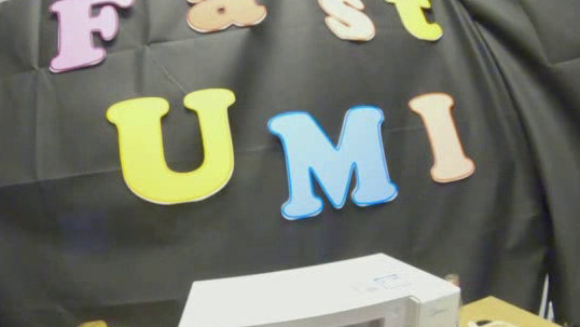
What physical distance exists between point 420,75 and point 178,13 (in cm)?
84.8

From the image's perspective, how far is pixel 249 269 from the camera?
2.802ft

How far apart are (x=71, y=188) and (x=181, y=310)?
0.469 metres

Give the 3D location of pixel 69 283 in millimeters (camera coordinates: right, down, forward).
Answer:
(-546, 351, 695)

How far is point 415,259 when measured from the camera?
3.173 ft

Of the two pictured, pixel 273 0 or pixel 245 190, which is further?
pixel 273 0

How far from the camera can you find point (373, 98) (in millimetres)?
1064

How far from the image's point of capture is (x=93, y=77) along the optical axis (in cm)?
86.8

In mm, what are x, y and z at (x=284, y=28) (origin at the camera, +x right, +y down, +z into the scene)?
(10, -493, 1052)

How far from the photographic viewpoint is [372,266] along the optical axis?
0.695 m

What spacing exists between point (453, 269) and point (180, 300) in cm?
83.9

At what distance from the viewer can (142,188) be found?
82.0 cm

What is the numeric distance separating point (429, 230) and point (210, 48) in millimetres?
907

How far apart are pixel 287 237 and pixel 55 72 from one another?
0.882 meters

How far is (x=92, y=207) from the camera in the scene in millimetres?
761

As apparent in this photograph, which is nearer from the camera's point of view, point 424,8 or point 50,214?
point 50,214

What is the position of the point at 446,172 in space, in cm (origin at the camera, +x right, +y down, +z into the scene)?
(51.9, 1.9, 104.3)

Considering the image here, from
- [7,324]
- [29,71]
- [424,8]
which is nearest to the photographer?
[7,324]

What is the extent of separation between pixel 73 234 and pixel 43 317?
0.291 metres

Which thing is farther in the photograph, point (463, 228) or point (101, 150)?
point (463, 228)

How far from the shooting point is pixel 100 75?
2.874ft

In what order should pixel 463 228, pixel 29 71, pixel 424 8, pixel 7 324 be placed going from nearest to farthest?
pixel 7 324
pixel 29 71
pixel 463 228
pixel 424 8

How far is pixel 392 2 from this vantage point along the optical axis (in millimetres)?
1203
